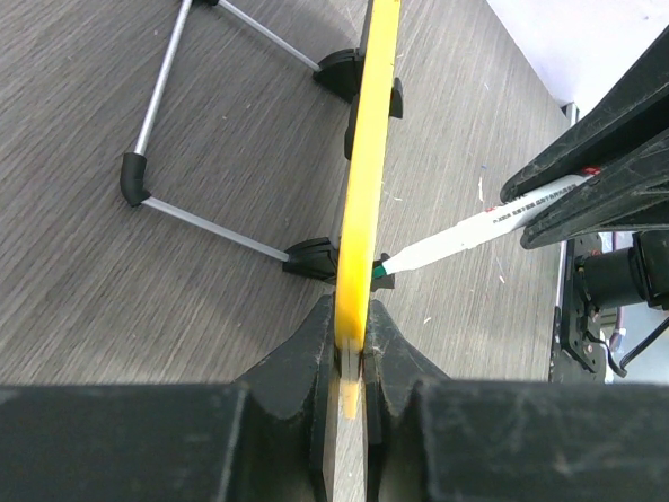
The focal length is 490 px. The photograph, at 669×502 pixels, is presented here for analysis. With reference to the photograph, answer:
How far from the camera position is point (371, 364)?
0.306 ft

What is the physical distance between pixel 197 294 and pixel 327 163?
5.35 inches

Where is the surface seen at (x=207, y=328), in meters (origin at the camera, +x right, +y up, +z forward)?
(-0.064, -0.039, 0.250)

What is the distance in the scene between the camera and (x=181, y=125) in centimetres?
27.0

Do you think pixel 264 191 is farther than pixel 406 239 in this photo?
No

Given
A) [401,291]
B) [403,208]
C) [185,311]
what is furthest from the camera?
[403,208]

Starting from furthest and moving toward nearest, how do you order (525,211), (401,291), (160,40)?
(401,291), (160,40), (525,211)

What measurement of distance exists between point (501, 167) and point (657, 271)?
185mm

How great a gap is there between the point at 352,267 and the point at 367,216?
0.47 inches

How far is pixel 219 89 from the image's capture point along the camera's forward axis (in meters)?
0.29

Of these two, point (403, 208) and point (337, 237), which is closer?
point (337, 237)

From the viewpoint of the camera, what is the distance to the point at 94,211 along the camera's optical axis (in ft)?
0.75

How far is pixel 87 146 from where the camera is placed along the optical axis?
9.25 inches

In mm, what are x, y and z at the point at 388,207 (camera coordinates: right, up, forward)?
(41, 33, 369)

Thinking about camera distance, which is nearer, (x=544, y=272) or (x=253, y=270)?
(x=253, y=270)

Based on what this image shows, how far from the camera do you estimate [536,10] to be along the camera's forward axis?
1.977 ft

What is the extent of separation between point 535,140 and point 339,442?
46.2cm

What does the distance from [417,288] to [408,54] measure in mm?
222

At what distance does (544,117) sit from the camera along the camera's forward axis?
62.5 cm

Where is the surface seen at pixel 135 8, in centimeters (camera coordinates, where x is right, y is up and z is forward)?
(-10.9, 13.3, 27.0)

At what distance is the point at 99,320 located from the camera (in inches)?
8.62

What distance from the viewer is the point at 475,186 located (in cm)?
46.3

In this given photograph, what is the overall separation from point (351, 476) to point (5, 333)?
192mm
